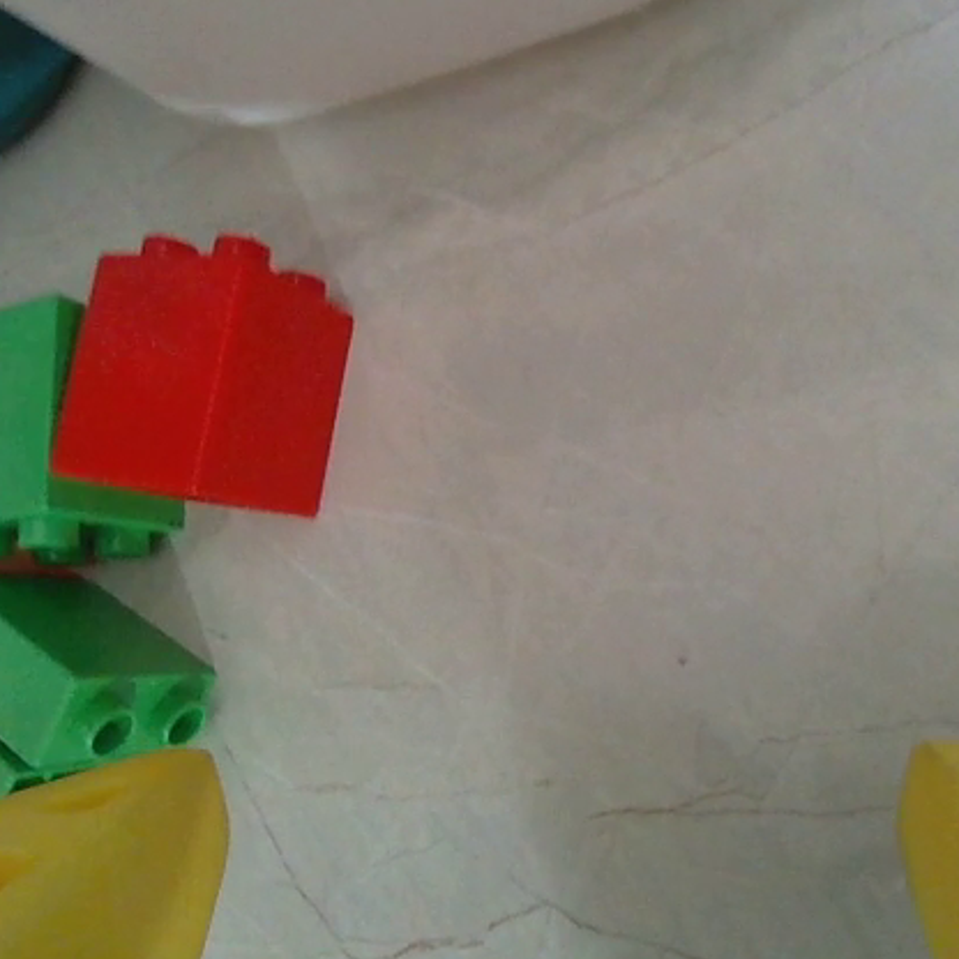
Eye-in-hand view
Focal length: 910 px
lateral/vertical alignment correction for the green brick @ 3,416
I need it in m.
0.094 meters left, then 0.010 meters up
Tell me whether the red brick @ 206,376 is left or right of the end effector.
left
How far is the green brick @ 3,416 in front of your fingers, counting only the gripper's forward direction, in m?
0.072 meters
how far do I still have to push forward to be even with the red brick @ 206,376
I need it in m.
0.061 meters
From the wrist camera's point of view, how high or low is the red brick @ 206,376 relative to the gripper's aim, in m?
0.022 meters up
